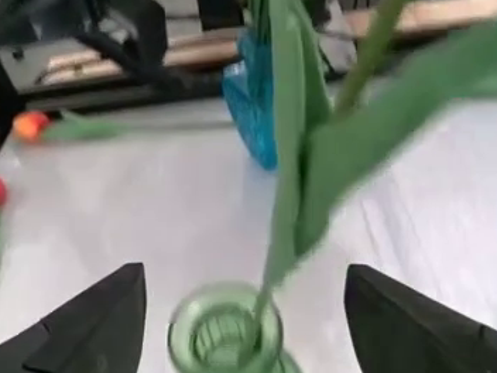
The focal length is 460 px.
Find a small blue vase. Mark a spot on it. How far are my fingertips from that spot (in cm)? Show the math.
Where the fingertips would meet: pixel (250, 287), depth ≈ 10.9 cm
Small blue vase: pixel (247, 79), depth ≈ 40.3 cm
Forward = object depth - fingertip depth = 40.3 - 10.9 = 29.4 cm
Right of the fingertips ≈ 2.6 cm
Down from the fingertips ≈ -13.3 cm
Total distance = √(forward² + right² + down²) = √(29.4² + 2.6² + (-13.3)²) = 32.4 cm
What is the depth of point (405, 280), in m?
0.35
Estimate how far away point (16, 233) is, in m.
0.46
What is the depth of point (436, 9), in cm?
60.7
